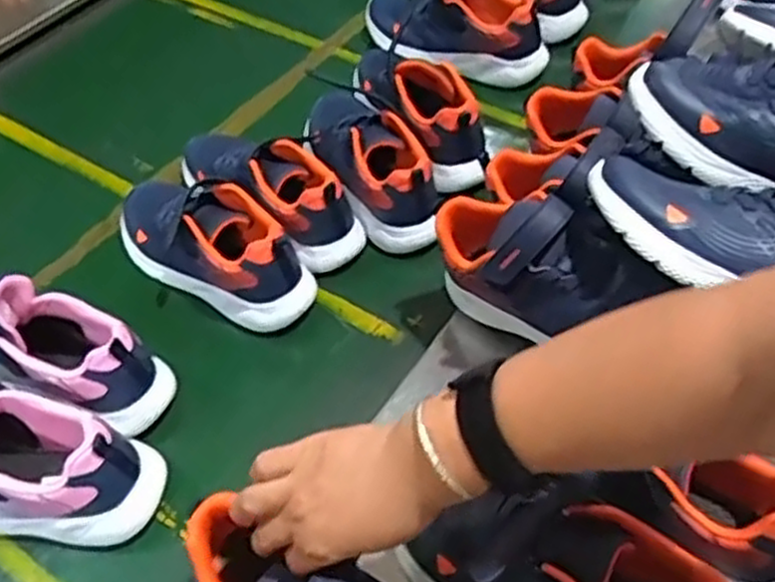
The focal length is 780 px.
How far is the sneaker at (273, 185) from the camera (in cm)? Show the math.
Edges: (197, 136), (362, 250)
Actual size across the line of sight ~ 21.5 cm
Apparent size = sqrt((362 - 197)**2 + (250 - 136)**2) = 201 px
Depth = focal length * actual size / apparent size = 780 * 21.5 / 201 = 83.4 cm
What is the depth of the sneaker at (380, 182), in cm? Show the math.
Edges: (329, 93), (430, 244)
Actual size across the line of sight ~ 19.9 cm
Apparent size = sqrt((430 - 329)**2 + (244 - 93)**2) = 182 px
Depth = focal length * actual size / apparent size = 780 * 19.9 / 182 = 85.3 cm
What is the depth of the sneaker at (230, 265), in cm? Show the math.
Edges: (126, 196), (315, 299)
Actual size across the line of sight ~ 21.5 cm
Apparent size = sqrt((315 - 126)**2 + (299 - 196)**2) = 215 px
Depth = focal length * actual size / apparent size = 780 * 21.5 / 215 = 78.0 cm
